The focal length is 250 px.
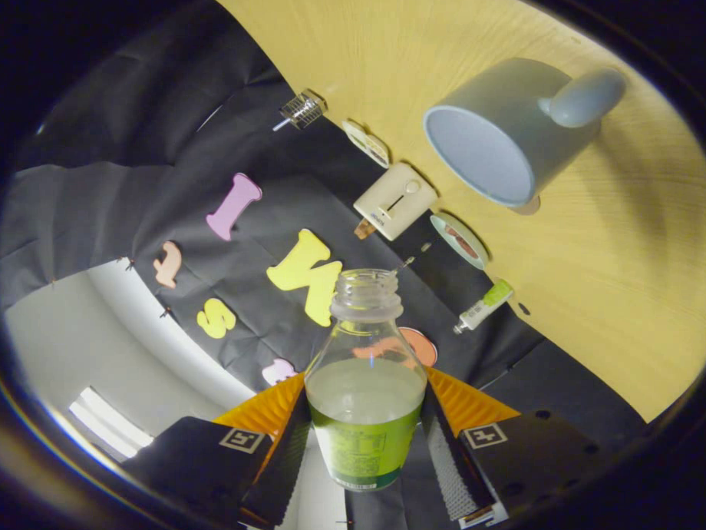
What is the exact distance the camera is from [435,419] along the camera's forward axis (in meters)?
0.081

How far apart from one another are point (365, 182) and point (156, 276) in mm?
1240

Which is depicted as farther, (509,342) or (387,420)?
(509,342)

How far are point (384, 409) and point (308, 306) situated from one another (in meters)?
0.880

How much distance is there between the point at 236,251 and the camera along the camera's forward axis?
3.113ft

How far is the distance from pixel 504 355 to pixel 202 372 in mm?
1572

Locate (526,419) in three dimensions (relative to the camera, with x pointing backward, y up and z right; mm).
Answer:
(-55, -67, 64)

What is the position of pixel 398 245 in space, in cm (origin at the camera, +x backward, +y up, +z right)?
(-81.5, 7.5, 15.2)

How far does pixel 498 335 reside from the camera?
2.706 feet

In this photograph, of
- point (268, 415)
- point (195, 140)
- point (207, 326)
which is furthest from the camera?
point (207, 326)

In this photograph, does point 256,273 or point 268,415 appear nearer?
point 268,415

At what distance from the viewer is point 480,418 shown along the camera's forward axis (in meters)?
0.072

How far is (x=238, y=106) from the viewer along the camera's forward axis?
0.724m

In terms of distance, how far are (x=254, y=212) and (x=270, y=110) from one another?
47.5cm

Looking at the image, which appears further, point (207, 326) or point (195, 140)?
point (207, 326)

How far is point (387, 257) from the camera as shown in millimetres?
841

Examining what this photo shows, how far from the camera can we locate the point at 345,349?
106 millimetres

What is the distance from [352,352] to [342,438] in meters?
0.057

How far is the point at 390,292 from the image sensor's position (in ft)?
0.363

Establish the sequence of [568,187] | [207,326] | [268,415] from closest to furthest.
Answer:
[268,415]
[568,187]
[207,326]

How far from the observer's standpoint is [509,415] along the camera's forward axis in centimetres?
6.7

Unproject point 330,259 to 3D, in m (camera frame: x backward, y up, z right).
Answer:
(-0.883, 0.024, -0.081)

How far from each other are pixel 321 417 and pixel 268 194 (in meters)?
0.900
